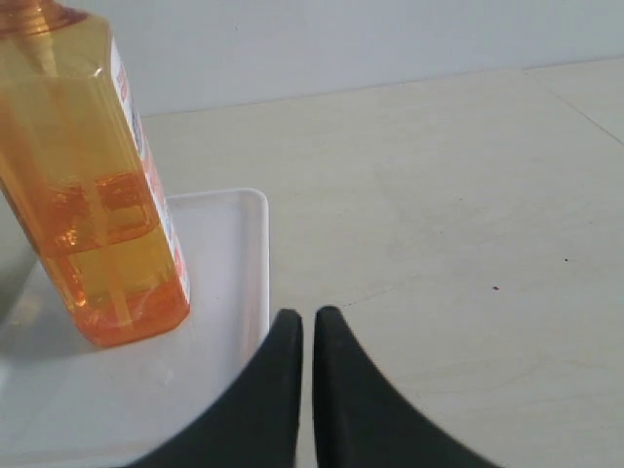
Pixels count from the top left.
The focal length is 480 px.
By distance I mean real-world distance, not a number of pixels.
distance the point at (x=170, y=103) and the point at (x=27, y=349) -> 15.6in.
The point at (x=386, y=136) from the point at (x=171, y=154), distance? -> 10.0in.
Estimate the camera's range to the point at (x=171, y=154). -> 22.4in.
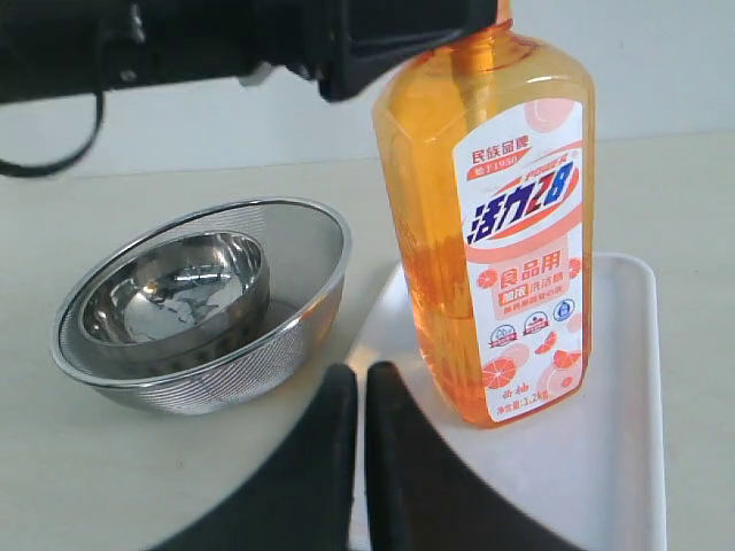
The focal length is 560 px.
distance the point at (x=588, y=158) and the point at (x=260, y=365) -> 8.6in.
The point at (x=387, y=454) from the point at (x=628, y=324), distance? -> 13.6in.
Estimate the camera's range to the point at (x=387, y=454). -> 3.2in.
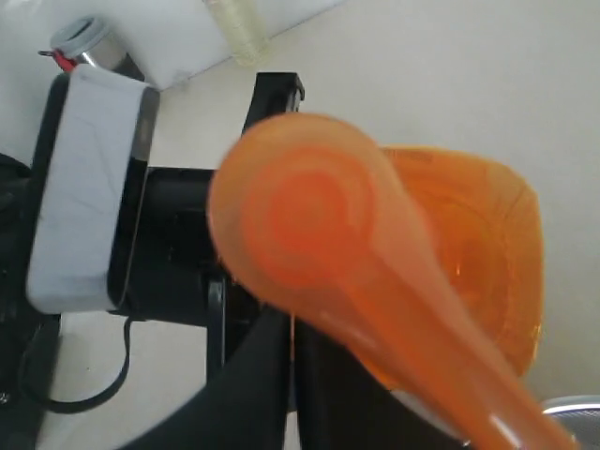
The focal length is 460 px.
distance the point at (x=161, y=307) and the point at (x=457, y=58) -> 20.2in.
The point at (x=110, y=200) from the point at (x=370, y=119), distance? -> 17.5in.
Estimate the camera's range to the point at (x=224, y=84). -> 29.8in.
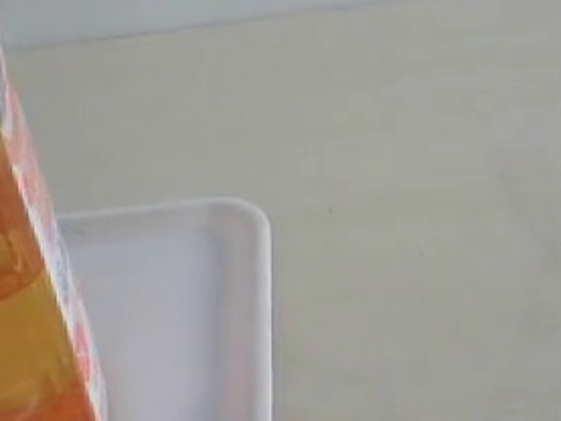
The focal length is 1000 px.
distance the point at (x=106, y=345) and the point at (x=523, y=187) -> 8.1in.
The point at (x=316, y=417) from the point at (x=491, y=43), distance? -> 12.7in.
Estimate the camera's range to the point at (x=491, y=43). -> 23.8in.
